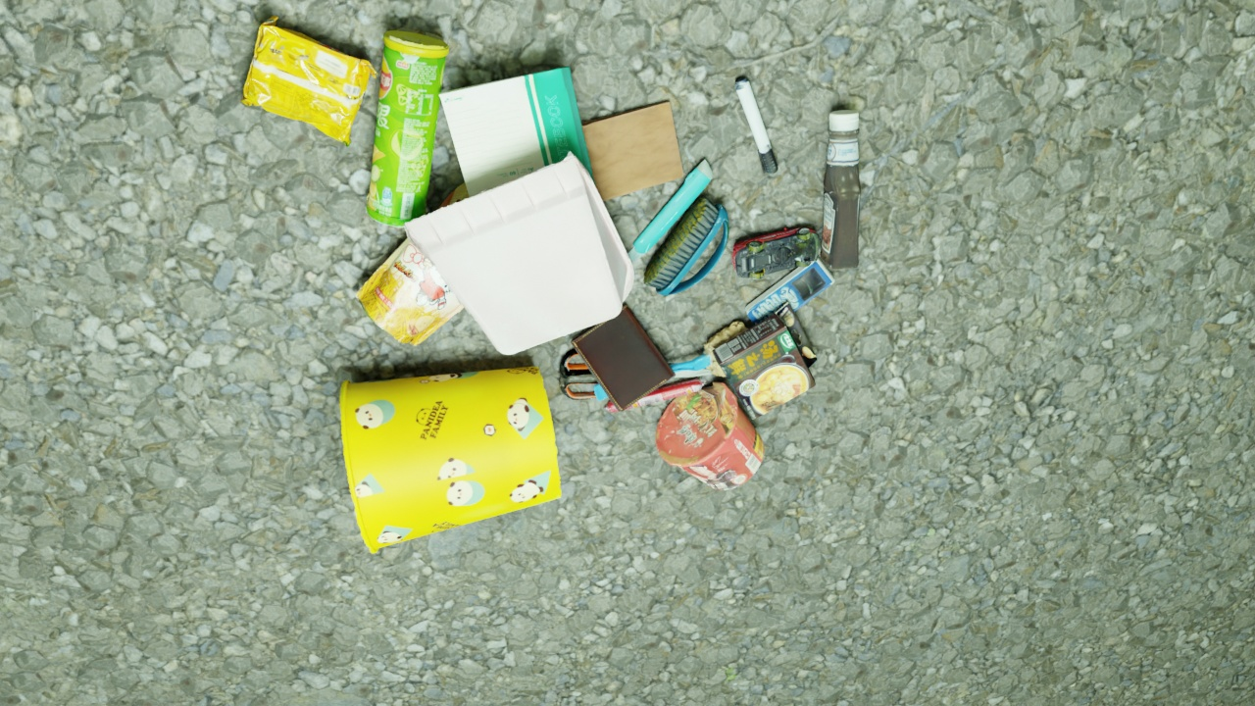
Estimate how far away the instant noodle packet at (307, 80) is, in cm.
100.8
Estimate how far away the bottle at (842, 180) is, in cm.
114.6
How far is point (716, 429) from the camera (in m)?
1.250
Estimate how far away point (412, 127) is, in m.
1.002
